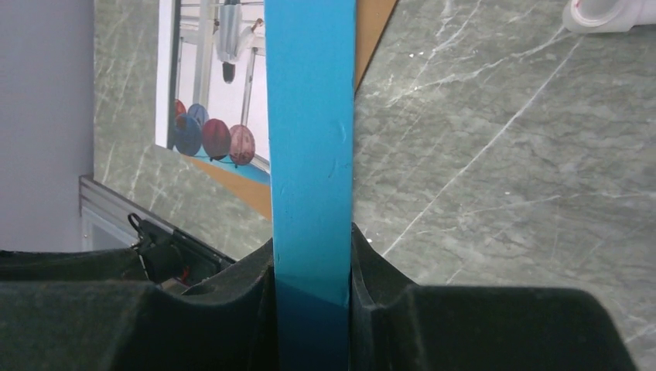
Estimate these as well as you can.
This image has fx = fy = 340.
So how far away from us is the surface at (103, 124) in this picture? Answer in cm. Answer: That's 63.4 cm.
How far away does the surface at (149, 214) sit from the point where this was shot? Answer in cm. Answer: 62.7 cm or so.
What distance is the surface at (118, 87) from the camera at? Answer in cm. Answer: 59.3 cm.
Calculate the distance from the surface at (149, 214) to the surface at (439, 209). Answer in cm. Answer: They're about 52.6 cm apart.
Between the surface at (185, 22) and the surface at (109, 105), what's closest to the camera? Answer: The surface at (185, 22), by the look of it.
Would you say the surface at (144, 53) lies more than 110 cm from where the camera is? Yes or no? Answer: no
